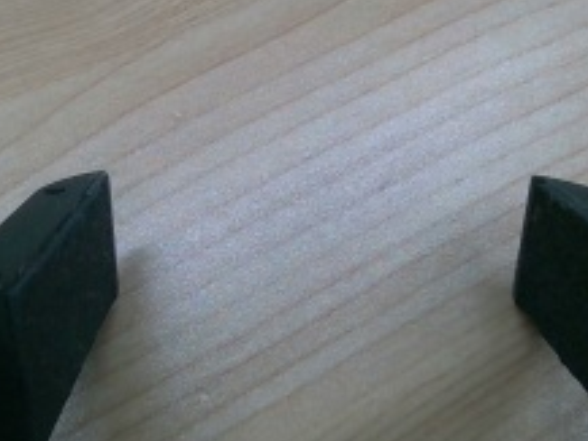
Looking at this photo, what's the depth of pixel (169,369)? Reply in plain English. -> Close to 3.9 inches.
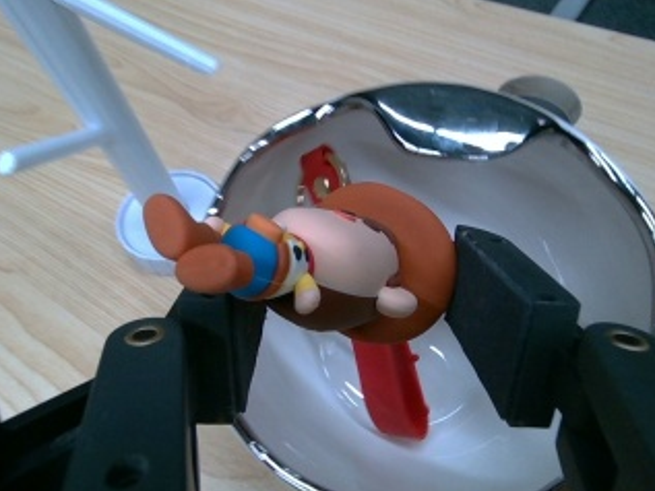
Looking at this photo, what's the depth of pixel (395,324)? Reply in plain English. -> Close to 3.7 inches.
